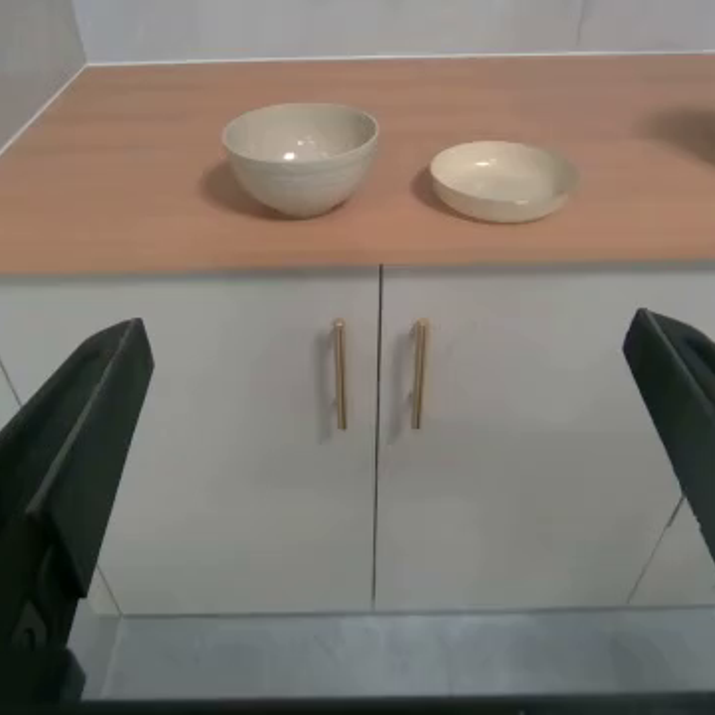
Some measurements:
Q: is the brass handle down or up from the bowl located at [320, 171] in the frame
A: down
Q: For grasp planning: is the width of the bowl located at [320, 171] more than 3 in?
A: yes
